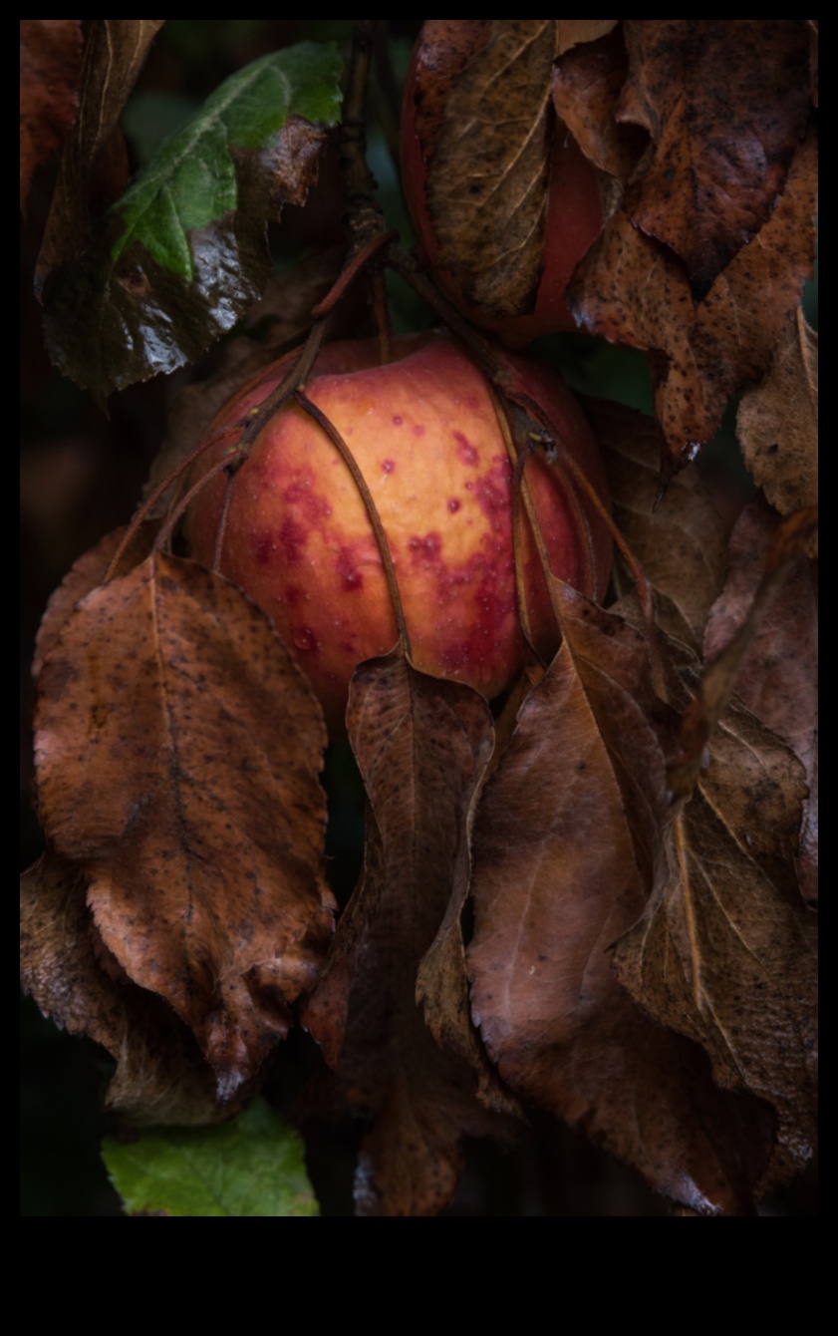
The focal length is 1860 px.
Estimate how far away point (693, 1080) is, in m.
0.311
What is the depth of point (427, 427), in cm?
31.4
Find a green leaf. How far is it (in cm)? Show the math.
Pixel: (193, 226)
Opposite edges: (77, 381), (333, 47)
Apparent span = √((333 − 77)² + (381 − 47)²) = 421 px
Actual span ≈ 7.4 cm
Depth = focal length × actual span ÷ apparent span = 1860 × 7.4 ÷ 421 = 32.7 cm
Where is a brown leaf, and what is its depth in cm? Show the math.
Pixel: (575, 914)
Opposite edges: (559, 593), (656, 1186)
Apparent span = √((656 − 559)² + (1186 − 593)²) = 601 px
Actual span ≈ 10.1 cm
Depth = focal length × actual span ÷ apparent span = 1860 × 10.1 ÷ 601 = 31.3 cm
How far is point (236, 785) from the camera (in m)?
0.304
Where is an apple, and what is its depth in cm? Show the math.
Pixel: (418, 511)
Opposite edges: (189, 511), (606, 523)
Apparent span = √((606 − 189)² + (523 − 511)²) = 417 px
Actual span ≈ 7.1 cm
Depth = focal length × actual span ÷ apparent span = 1860 × 7.1 ÷ 417 = 31.7 cm
